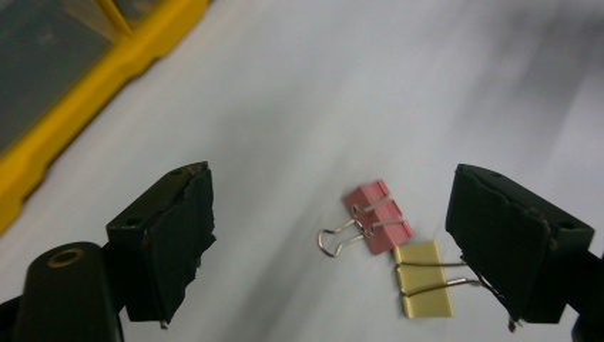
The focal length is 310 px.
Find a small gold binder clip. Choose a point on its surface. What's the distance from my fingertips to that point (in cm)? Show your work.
Where the fingertips would meet: pixel (328, 191), depth ≈ 11.4 cm
Small gold binder clip: pixel (425, 284), depth ≈ 17.4 cm
Ahead = object depth − fingertip depth = 17.4 − 11.4 = 6.0 cm
Right of the fingertips ≈ 6.0 cm
Down from the fingertips ≈ 5.7 cm
Distance = √(ahead² + right² + down²) = √(6.0² + 6.0² + 5.7²) = 10.2 cm
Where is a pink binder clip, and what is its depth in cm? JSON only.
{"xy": [386, 231], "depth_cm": 17.9}
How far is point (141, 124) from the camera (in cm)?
21.5
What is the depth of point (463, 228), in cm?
9.2
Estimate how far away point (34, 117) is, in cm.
18.3
